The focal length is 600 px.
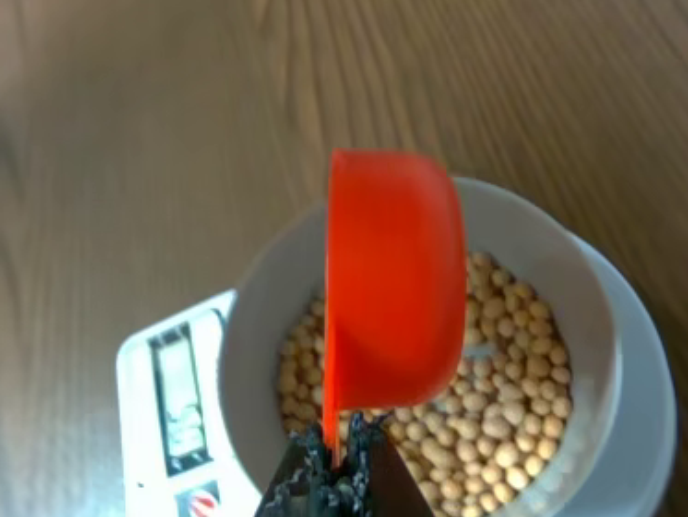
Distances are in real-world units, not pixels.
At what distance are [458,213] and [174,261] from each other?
22.1 centimetres

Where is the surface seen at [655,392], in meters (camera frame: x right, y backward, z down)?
(0.101, -0.196, 0.043)

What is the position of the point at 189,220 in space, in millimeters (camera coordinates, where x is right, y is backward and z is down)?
(-87, -332, -21)

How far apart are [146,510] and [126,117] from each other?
25.0cm

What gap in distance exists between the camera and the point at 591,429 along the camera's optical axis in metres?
0.167

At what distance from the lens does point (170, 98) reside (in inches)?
15.06

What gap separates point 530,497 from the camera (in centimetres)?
17.5

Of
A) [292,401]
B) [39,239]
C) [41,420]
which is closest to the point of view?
[292,401]

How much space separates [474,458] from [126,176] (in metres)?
0.271

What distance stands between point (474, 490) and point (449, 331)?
0.277 ft

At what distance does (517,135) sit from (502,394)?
0.150m

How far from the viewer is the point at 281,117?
34.8 cm

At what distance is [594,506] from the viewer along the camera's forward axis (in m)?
0.184

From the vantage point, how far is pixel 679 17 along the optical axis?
30.4 centimetres

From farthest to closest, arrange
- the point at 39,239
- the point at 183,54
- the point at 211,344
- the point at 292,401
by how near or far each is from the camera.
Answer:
the point at 183,54 > the point at 39,239 > the point at 211,344 > the point at 292,401

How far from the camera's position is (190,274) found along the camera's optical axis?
0.315 meters

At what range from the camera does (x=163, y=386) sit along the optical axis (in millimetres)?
269

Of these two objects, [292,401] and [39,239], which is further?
[39,239]

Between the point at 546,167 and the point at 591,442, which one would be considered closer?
the point at 591,442

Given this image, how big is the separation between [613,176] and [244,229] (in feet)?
0.596

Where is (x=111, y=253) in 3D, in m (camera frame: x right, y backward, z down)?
(-0.133, -0.337, -0.003)

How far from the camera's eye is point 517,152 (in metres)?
0.294

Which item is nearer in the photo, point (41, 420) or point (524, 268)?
point (524, 268)
